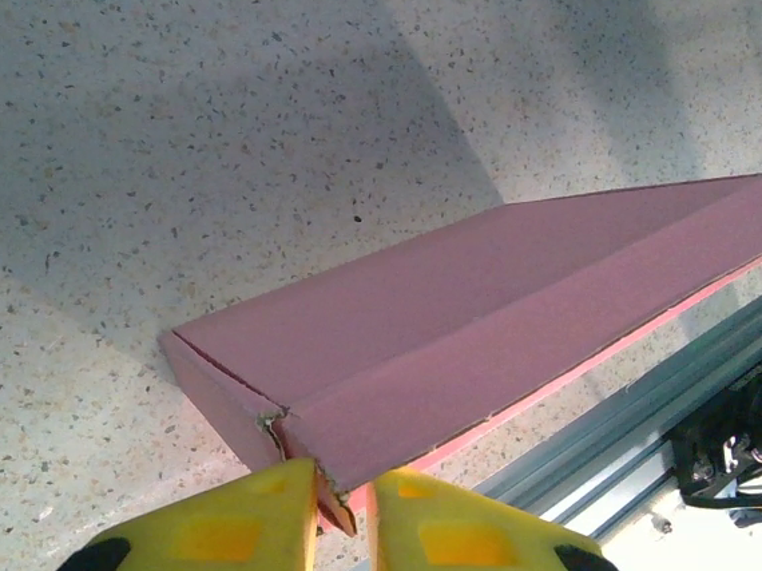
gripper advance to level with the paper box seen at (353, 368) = 3.5 centimeters
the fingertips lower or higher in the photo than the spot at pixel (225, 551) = higher
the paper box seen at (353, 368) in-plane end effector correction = 0.3 centimeters right, 0.2 centimeters up
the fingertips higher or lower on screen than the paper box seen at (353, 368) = lower
